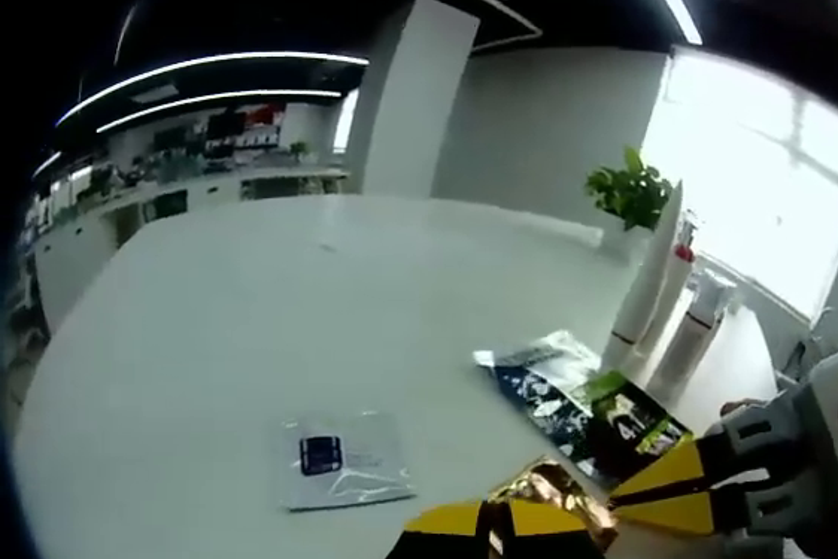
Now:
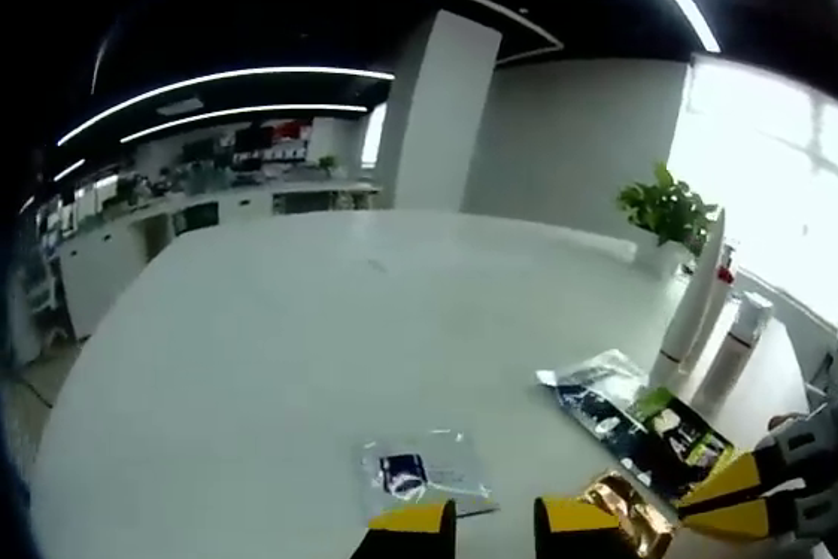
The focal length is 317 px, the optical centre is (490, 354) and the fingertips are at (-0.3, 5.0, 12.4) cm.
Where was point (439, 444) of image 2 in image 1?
[360, 426]
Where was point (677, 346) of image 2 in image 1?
[631, 326]
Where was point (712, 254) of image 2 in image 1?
[668, 227]
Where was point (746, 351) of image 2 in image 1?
[706, 332]
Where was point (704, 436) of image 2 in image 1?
[659, 422]
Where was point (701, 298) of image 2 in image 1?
[656, 275]
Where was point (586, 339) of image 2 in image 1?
[537, 320]
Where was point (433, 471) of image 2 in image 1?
[349, 454]
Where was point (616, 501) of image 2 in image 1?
[550, 491]
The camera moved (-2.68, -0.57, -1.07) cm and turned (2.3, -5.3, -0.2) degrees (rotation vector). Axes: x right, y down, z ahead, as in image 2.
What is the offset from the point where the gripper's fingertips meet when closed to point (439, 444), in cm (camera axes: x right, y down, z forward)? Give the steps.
In image 1: (360, 426)
Lens distortion: too large to triangulate
Estimated depth ≈ 17.8 cm
Right of the camera ≈ -2.9 cm
Down from the camera ≈ 5.2 cm
Offset = (right, down, depth) − fingertips = (-2.9, 5.2, 17.8) − (-0.3, 5.0, 12.4) = (-2.6, 0.2, 5.4) cm
Between the fingers? no
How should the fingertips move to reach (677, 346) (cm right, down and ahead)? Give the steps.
In image 1: (631, 326)
Lens distortion: too large to triangulate
Estimated depth ≈ 26.1 cm
Right of the camera ≈ 17.6 cm
Down from the camera ≈ -0.8 cm
Offset = (right, down, depth) − fingertips = (17.6, -0.8, 26.1) − (-0.3, 5.0, 12.4) = (17.9, -5.8, 13.7) cm
Between the fingers? no
